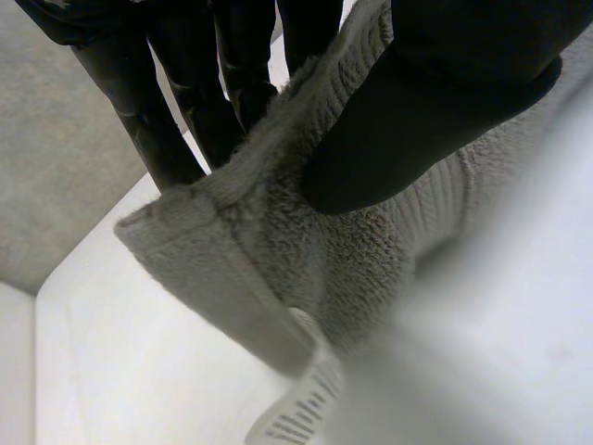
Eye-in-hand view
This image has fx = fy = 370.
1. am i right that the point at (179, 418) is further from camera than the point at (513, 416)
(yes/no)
yes
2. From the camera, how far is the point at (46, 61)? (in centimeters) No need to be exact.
Relative to the camera, the point at (46, 61) sits at a depth of 55 centimetres.
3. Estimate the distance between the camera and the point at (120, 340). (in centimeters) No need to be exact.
In camera coordinates, the point at (120, 340) has a depth of 40 centimetres.
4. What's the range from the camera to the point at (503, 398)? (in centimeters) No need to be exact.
The camera is separated from the point at (503, 398) by 18 centimetres.
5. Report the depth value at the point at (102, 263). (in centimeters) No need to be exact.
The distance from the camera to the point at (102, 263) is 55 centimetres.
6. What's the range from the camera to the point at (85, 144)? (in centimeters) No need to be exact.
The z-distance from the camera to the point at (85, 144) is 62 centimetres.
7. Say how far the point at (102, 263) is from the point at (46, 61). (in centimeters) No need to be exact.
Measured point to point, the point at (102, 263) and the point at (46, 61) are 32 centimetres apart.
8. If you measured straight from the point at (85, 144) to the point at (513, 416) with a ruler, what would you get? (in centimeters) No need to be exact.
The segment joining the point at (85, 144) and the point at (513, 416) has a length of 68 centimetres.
